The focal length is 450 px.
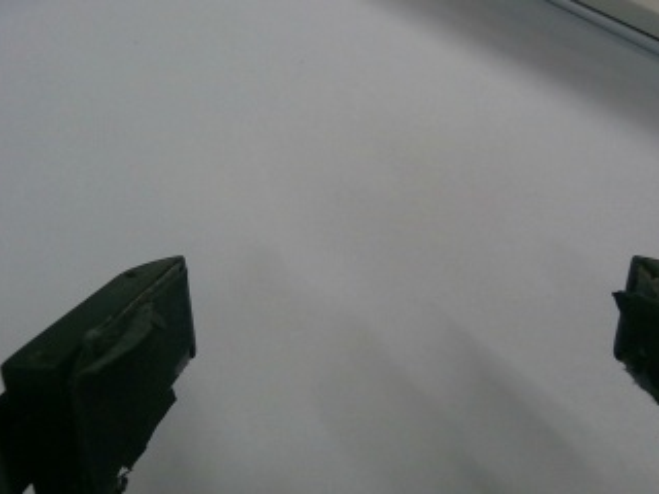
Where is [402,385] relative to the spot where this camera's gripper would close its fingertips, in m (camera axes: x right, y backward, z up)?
(0.004, -0.017, -0.034)

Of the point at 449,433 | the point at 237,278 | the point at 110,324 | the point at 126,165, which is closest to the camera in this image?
the point at 110,324

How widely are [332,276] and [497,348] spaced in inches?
2.22

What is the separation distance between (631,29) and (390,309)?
0.578ft

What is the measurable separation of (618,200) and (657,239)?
0.062 feet

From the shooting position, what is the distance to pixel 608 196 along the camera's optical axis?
0.156 metres

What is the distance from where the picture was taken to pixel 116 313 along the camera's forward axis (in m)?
0.070

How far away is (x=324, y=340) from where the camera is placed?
13.8 cm

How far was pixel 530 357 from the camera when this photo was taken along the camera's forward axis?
130mm

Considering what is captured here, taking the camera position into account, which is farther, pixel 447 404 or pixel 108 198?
pixel 108 198

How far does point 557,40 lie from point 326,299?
0.167m

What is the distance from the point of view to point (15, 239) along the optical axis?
166 mm

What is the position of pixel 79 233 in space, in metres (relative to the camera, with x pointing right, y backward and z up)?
(-0.088, -0.166, 0.005)

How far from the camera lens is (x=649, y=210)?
151 millimetres

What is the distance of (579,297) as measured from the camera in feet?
0.451

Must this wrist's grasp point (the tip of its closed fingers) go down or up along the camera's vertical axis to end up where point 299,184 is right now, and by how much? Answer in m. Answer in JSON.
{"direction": "up", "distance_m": 0.030}

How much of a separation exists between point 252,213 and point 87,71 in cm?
11.7

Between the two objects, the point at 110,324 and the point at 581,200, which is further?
the point at 581,200

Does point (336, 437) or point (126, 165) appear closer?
point (336, 437)

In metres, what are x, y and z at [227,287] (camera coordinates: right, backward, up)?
(-0.033, -0.150, -0.013)

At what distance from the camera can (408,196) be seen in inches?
6.43

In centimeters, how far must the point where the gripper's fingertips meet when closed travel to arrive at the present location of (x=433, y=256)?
4.2

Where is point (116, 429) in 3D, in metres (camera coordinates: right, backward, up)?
(-0.031, -0.067, -0.026)

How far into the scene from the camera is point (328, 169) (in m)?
0.172

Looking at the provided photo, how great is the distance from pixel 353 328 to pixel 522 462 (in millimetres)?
59

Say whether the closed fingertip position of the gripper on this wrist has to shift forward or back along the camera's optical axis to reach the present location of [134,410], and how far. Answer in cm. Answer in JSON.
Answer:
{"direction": "back", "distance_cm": 4.0}

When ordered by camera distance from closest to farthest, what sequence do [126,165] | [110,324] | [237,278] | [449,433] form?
[110,324] → [449,433] → [237,278] → [126,165]
